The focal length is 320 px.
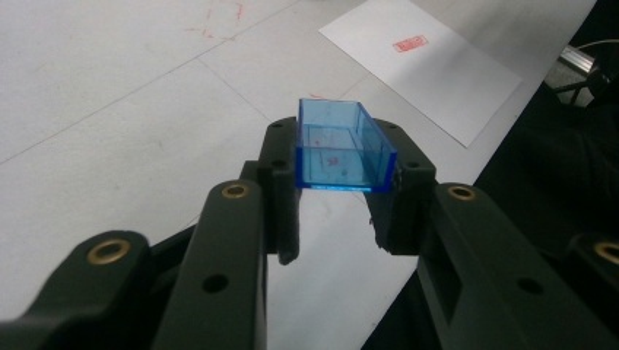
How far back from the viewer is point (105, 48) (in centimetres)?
21.2

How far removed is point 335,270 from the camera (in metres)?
0.171

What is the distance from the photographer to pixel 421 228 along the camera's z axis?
8.8cm

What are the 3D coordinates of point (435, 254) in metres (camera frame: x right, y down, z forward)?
(0.032, 0.020, 0.081)

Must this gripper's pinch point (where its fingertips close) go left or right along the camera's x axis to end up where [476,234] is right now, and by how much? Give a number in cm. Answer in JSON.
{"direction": "right", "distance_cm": 3.0}

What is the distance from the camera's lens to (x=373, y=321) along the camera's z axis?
0.163 metres

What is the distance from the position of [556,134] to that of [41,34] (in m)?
0.378

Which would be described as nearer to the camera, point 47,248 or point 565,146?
point 47,248

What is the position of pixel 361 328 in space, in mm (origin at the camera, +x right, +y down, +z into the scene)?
(26, 78, 160)

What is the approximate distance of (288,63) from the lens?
235 mm

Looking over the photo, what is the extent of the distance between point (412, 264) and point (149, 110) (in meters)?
0.184

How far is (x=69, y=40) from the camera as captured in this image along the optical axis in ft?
0.691

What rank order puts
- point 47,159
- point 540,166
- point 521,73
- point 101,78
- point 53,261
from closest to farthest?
point 53,261 → point 47,159 → point 101,78 → point 540,166 → point 521,73

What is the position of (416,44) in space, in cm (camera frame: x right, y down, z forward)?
(9.2, -11.2, 27.0)

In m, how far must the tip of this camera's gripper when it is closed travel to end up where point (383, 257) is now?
0.096

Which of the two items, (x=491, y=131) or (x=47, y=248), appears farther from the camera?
(x=491, y=131)

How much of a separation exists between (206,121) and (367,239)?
0.123 metres

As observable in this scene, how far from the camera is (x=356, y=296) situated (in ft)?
0.548

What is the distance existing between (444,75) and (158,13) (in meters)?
0.228

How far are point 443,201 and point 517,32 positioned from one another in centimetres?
31.9

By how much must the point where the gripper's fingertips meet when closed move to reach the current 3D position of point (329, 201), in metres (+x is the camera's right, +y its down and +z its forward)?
(0.007, 0.021, 0.081)

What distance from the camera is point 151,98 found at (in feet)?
0.660

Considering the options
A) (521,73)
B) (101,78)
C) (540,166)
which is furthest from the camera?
(521,73)

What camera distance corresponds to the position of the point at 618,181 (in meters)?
0.213

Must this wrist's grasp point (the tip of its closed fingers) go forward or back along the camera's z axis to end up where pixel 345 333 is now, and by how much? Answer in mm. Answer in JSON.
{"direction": "forward", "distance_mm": 50}

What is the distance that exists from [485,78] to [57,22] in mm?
326

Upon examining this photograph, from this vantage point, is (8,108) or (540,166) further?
(540,166)
